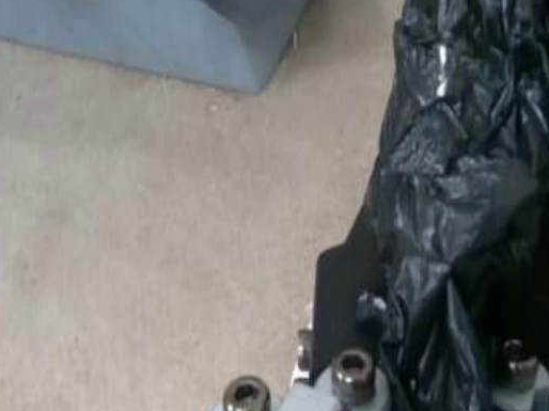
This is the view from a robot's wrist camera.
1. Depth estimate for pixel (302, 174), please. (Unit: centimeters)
59.5
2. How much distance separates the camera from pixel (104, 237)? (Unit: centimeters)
64.6
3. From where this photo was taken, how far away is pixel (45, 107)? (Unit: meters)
0.803
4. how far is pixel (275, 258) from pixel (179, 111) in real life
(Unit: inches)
9.4
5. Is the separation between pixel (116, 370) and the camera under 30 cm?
nope
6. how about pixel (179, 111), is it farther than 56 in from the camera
nope
